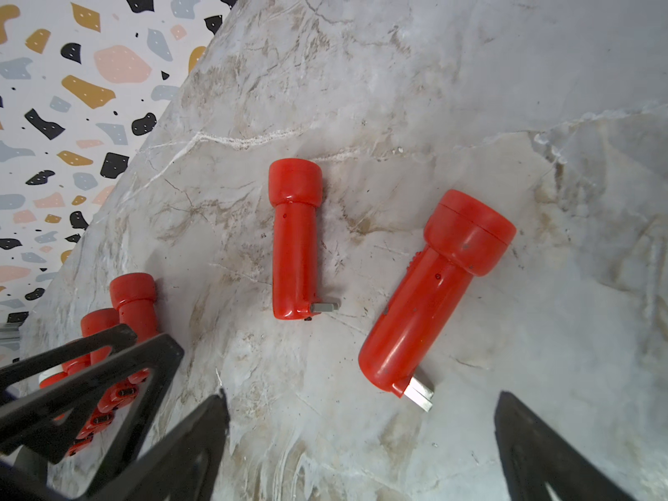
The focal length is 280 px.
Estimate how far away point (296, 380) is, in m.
0.24
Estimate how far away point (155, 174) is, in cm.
42.6
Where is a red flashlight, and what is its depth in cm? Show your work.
Location: (468, 234)
Edge pixels: (389, 391), (481, 203)
Size in the image = √((481 - 389)² + (391 - 203)²) = 209 px
True size ≈ 11.6 cm
Distance from the camera = focal length × true size / size in the image = 280 × 11.6 / 209 = 15.5 cm
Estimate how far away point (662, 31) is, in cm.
15.4
